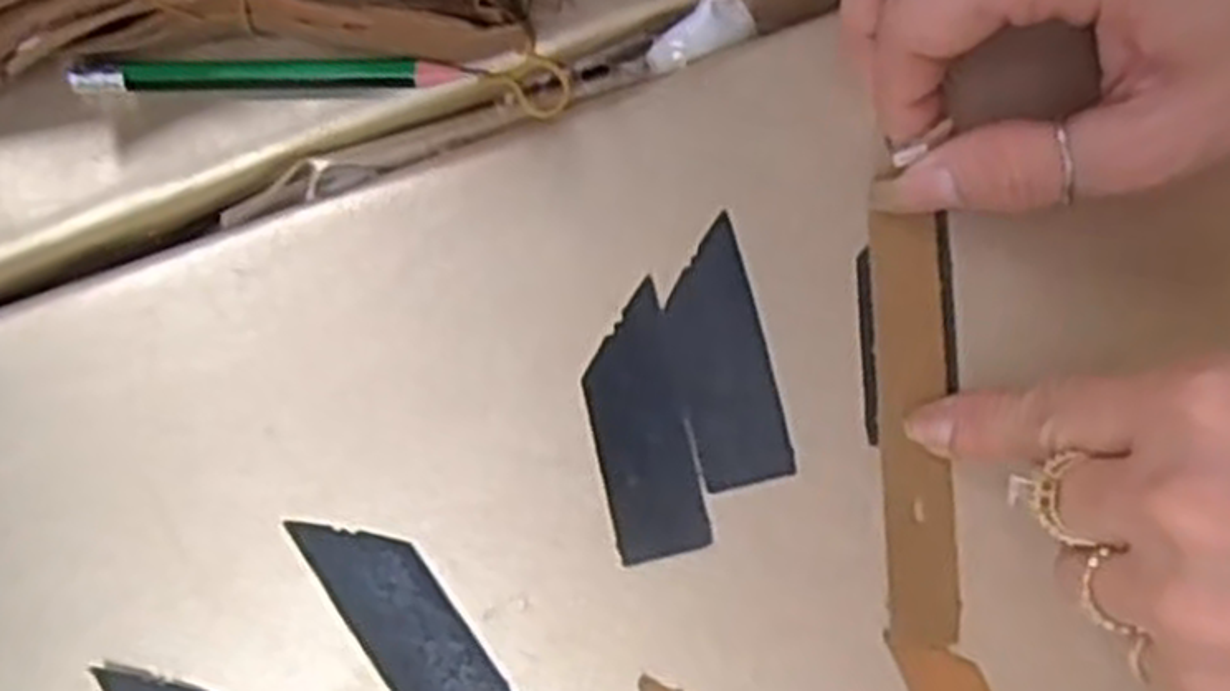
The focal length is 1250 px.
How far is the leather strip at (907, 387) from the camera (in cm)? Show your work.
Opposite edges: (907, 215), (923, 644)
Actual size across the view ≈ 10.3 cm
Size in the image = √((923 - 907)² + (644 - 215)²) = 429 px
Depth = focal length × actual size / size in the image = 1250 × 10.3 / 429 = 30.0 cm
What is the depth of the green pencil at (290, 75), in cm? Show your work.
Opposite edges: (67, 78), (465, 72)
Actual size across the view ≈ 10.1 cm
Size in the image = √((465 - 67)² + (78 - 72)²) = 398 px
Depth = focal length × actual size / size in the image = 1250 × 10.1 / 398 = 31.7 cm
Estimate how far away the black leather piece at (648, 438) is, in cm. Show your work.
Opposite edges: (641, 284), (701, 548)
Actual size across the view ≈ 6.6 cm
Size in the image = √((701 - 641)² + (548 - 284)²) = 271 px
Depth = focal length × actual size / size in the image = 1250 × 6.6 / 271 = 30.4 cm
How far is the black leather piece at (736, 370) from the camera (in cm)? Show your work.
Opposite edges: (714, 221), (778, 477)
Actual size across the view ≈ 6.5 cm
Size in the image = √((778 - 714)² + (477 - 221)²) = 264 px
Depth = focal length × actual size / size in the image = 1250 × 6.5 / 264 = 30.8 cm
